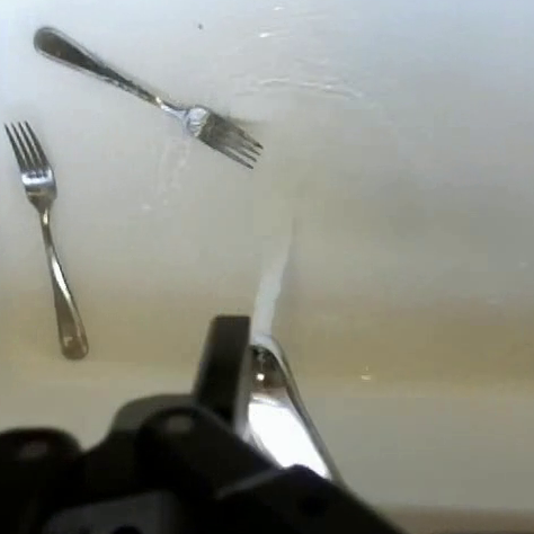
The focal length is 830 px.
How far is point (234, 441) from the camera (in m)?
0.114
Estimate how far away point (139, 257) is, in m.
0.720
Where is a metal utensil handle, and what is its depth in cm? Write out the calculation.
Position in the image: (56, 46)
Opposite edges: (35, 33), (162, 110)
Size in pixels = √((162 - 35)² + (110 - 33)²) = 149 px
True size ≈ 12.0 cm
Depth = focal length · true size / size in pixels = 830 · 12.0 / 149 = 66.8 cm
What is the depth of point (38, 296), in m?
0.729
